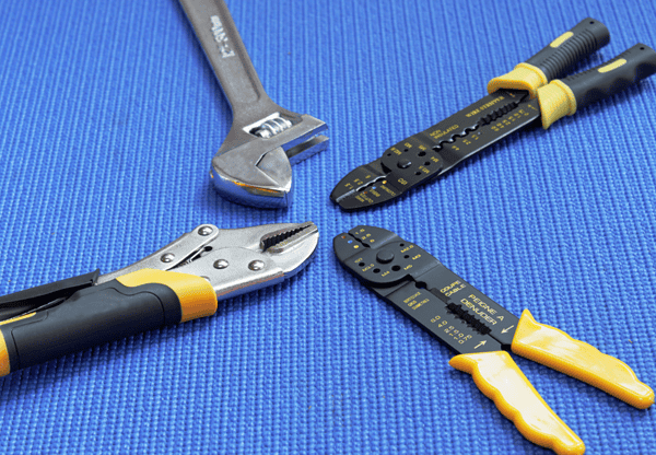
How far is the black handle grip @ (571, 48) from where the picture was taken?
around 532 mm

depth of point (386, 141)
around 514 mm

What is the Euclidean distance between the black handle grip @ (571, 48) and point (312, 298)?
around 211 mm

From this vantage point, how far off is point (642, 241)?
around 458 mm

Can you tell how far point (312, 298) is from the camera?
around 446 mm

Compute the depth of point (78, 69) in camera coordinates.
around 564 mm

